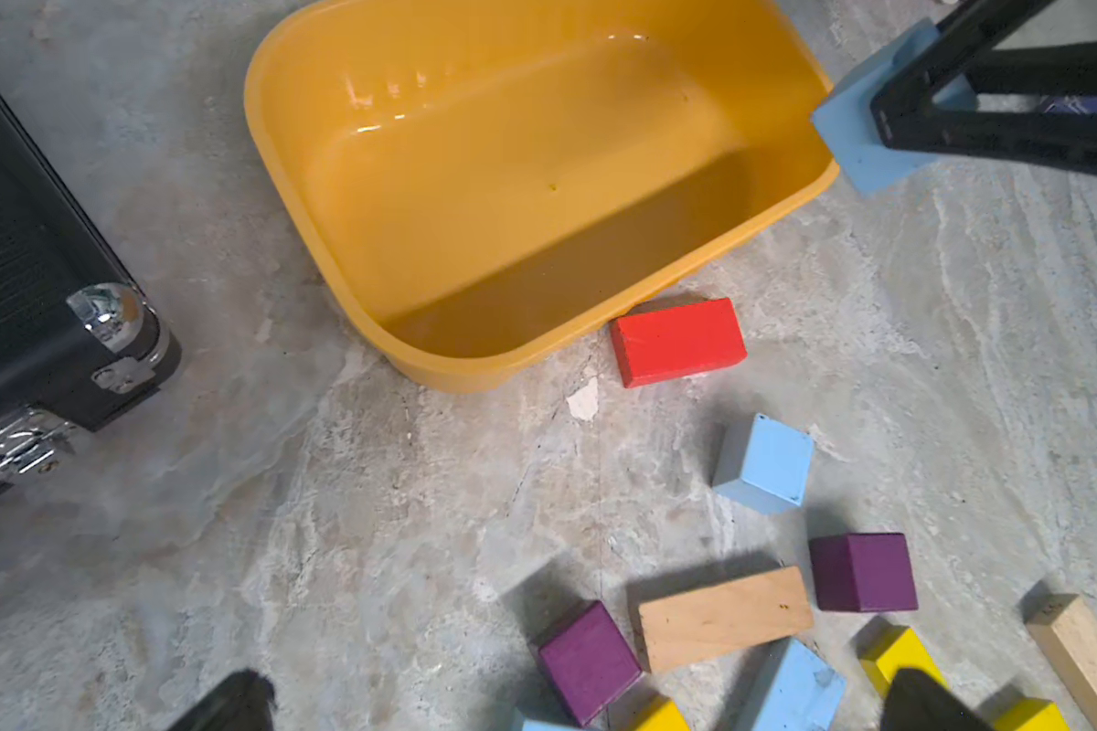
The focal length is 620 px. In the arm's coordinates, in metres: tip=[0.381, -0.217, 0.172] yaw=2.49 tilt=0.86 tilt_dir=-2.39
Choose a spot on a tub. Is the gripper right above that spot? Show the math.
Tub: at (259, 96)
Where the gripper would land: (498, 636)
Error right in the image ≈ -0.103 m
Error up in the image ≈ 0.181 m
Image right, in the arm's axes = (cos(yaw), sin(yaw)) = (cos(2.49), sin(2.49)) = (-0.795, 0.606)
Image up, in the arm's axes = (-sin(yaw), cos(yaw)) = (-0.606, -0.795)
Move = error right × image right + error up × image up = -0.103 × (-0.795, 0.606) + 0.181 × (-0.606, -0.795) = (-0.028, -0.206) m
New position = tip + move = (0.381, -0.217) + (-0.028, -0.206) = (0.353, -0.423) m
Distance to move = √((-0.028)² + (-0.206)²) = 0.208 m
Lined up (within 0.02 m)? 0.208 ≥ 0.02, so no
